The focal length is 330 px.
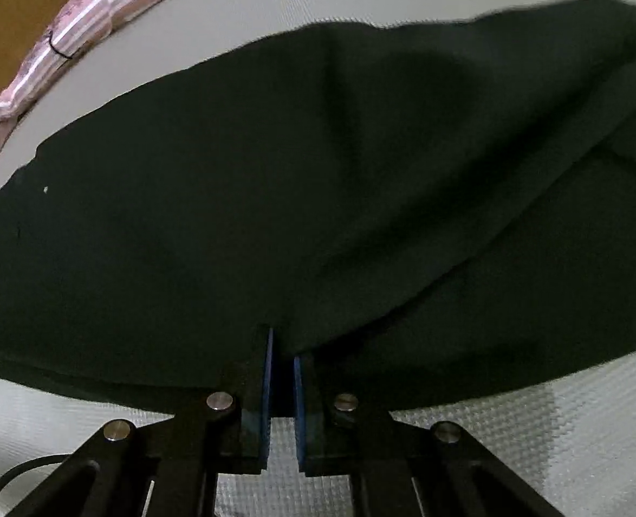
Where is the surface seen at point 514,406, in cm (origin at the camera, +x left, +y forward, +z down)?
(-6.9, 9.2, 5.0)

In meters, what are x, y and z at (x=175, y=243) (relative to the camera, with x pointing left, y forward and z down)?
(0.067, 0.148, -0.007)

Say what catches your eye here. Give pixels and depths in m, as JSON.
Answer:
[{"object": "pants", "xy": [285, 186], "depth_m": 0.140}]

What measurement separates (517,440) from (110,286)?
0.196m

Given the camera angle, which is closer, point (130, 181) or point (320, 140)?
point (320, 140)

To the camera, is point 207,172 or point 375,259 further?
point 207,172

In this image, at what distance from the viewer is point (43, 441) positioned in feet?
0.502

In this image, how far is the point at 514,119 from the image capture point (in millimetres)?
110

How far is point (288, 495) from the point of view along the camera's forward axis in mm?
105

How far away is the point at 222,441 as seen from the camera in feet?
0.227

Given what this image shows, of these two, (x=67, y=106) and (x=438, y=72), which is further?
(x=67, y=106)

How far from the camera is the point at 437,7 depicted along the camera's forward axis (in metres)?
0.160

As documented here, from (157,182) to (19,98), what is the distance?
1.820 feet

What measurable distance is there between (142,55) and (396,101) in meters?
0.300

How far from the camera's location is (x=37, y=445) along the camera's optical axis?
6.06 inches

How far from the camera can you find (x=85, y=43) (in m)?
0.347

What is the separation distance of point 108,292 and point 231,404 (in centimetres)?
11.6

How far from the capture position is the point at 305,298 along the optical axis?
0.421 feet
